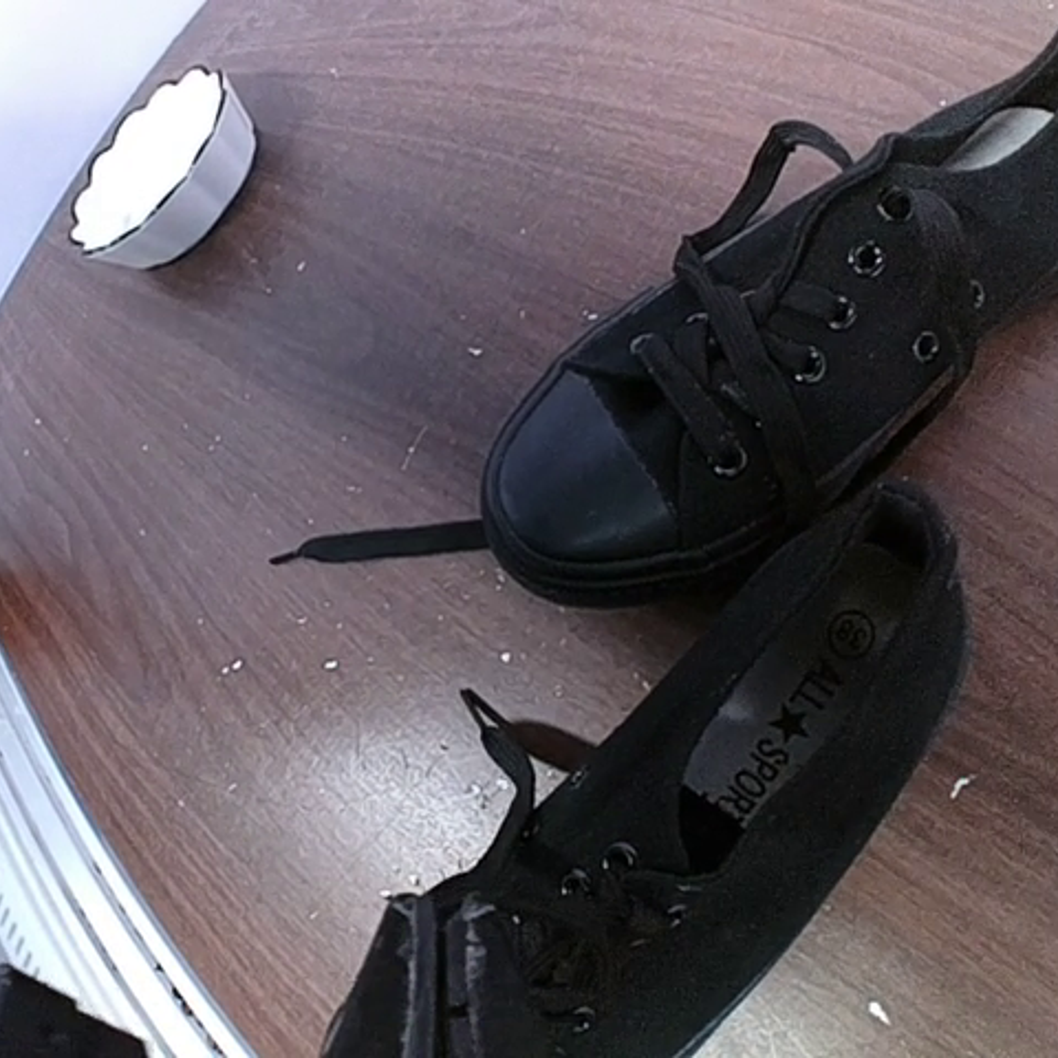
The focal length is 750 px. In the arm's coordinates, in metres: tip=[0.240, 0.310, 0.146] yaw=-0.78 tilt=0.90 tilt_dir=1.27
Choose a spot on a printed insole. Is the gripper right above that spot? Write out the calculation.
Printed insole: pixel (783, 710)
Where the gripper would land: (609, 867)
Error right in the image ≈ 0.038 m
Error up in the image ≈ 0.033 m
Image right, in the arm's axes = (cos(yaw), sin(yaw)) = (cos(-0.78), sin(-0.78)) = (0.711, -0.703)
Image up, in the arm's axes = (-sin(yaw), cos(yaw)) = (0.703, 0.711)
Move = error right · image right + error up · image up = 0.038 · (0.711, -0.703) + 0.033 · (0.703, 0.711) = (0.050, -0.003) m
New position = tip + move = (0.240, 0.310) + (0.050, -0.003) = (0.290, 0.307) m
Distance to move = √(0.050² + (-0.003)²) = 0.050 m
Lined up (within 0.02 m)? 0.050 ≥ 0.02, so no
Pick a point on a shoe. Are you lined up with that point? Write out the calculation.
Shoe: pixel (675, 865)
Where the gripper would land: (609, 867)
Error right in the image ≈ 0.016 m
Error up in the image ≈ 0.000 m
Image right, in the arm's axes = (cos(yaw), sin(yaw)) = (cos(-0.78), sin(-0.78)) = (0.711, -0.703)
Image up, in the arm's axes = (-sin(yaw), cos(yaw)) = (0.703, 0.711)
Move = error right · image right + error up · image up = 0.016 · (0.711, -0.703) + 0.000 · (0.703, 0.711) = (0.011, -0.011) m
New position = tip + move = (0.240, 0.310) + (0.011, -0.011) = (0.251, 0.299) m
Distance to move = √(0.011² + (-0.011)²) = 0.016 m
Lined up (within 0.02 m)? 0.016 < 0.02, so yes
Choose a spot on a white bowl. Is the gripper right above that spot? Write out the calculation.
White bowl: pixel (177, 164)
Where the gripper would land: (609, 867)
Error right in the image ≈ -0.223 m
Error up in the image ≈ 0.358 m
Image right, in the arm's axes = (cos(yaw), sin(yaw)) = (cos(-0.78), sin(-0.78)) = (0.711, -0.703)
Image up, in the arm's axes = (-sin(yaw), cos(yaw)) = (0.703, 0.711)
Move = error right · image right + error up · image up = -0.223 · (0.711, -0.703) + 0.358 · (0.703, 0.711) = (0.093, 0.411) m
New position = tip + move = (0.240, 0.310) + (0.093, 0.411) = (0.333, 0.721) m
Distance to move = √(0.093² + 0.411²) = 0.421 m
Lined up (within 0.02 m)? 0.421 ≥ 0.02, so no
